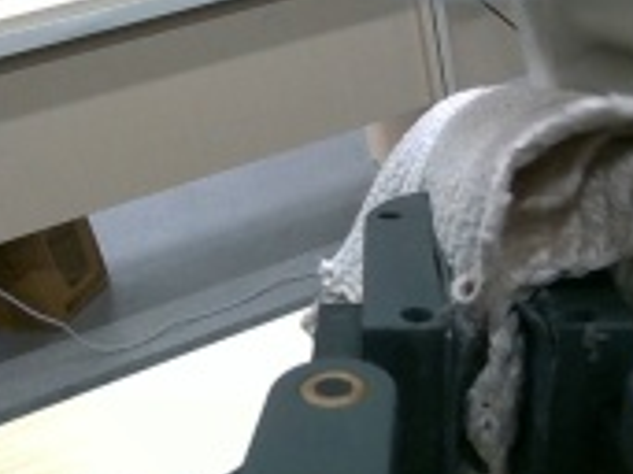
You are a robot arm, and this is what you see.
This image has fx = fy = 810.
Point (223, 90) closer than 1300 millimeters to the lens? no
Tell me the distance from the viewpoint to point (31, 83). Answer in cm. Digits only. 155.7
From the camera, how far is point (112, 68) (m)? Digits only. 1.589
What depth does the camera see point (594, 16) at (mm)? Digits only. 76
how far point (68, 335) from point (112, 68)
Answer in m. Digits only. 0.697
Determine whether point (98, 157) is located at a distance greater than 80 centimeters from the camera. yes
